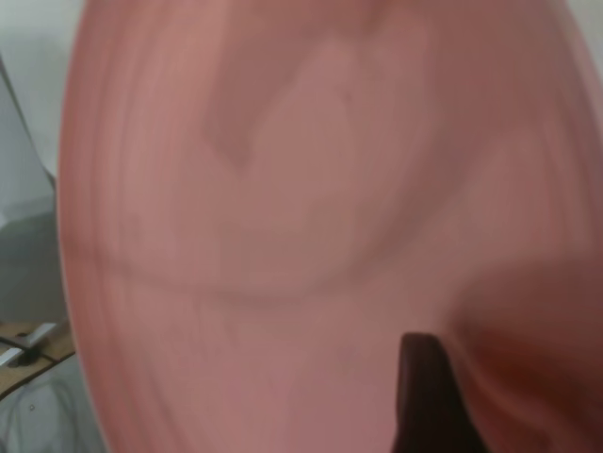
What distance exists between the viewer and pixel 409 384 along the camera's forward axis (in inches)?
4.01

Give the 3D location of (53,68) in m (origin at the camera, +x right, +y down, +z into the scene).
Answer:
(-0.179, -0.120, 0.425)

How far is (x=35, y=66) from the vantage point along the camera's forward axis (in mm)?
430

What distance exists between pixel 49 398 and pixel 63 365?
44 millimetres

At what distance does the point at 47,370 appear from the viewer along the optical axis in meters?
0.746

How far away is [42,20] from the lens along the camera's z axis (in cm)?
43.6

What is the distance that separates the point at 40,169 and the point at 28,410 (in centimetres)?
45.7

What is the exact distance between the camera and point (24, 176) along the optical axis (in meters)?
0.412

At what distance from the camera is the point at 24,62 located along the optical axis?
0.434m

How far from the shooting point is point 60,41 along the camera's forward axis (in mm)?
427

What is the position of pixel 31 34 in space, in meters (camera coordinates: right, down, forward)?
(-0.200, -0.149, 0.437)

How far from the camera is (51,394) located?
734 mm

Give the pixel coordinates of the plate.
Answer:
[282,236]
